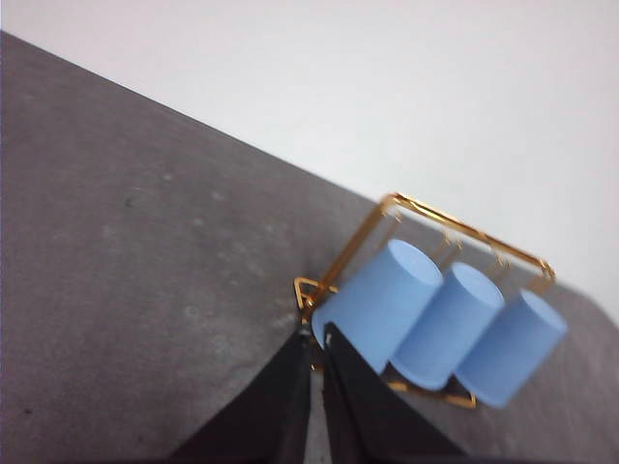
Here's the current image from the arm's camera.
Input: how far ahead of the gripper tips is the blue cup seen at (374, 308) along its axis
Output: 8.6 inches
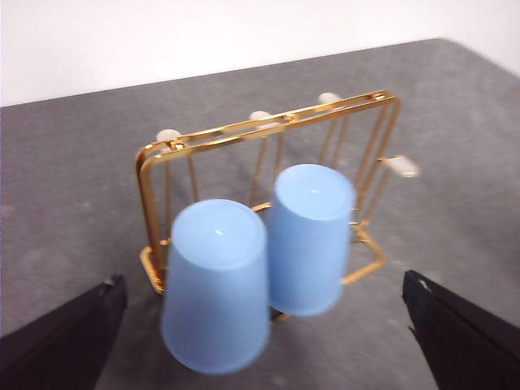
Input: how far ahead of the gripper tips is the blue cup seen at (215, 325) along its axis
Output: 3.4 inches
